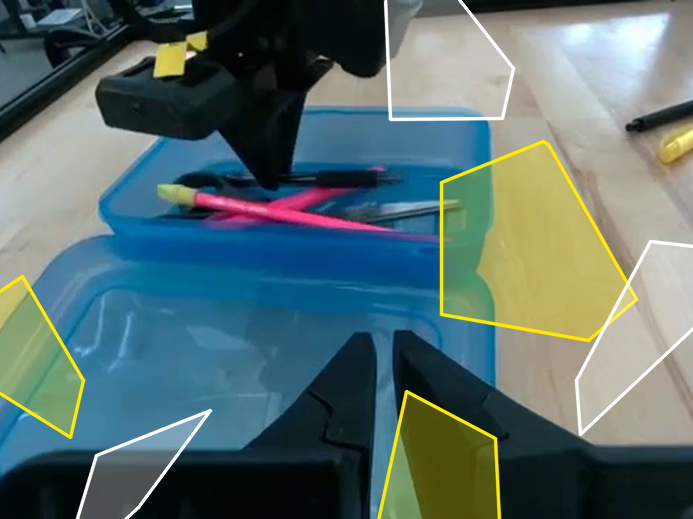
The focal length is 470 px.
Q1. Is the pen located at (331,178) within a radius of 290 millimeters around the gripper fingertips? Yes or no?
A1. yes

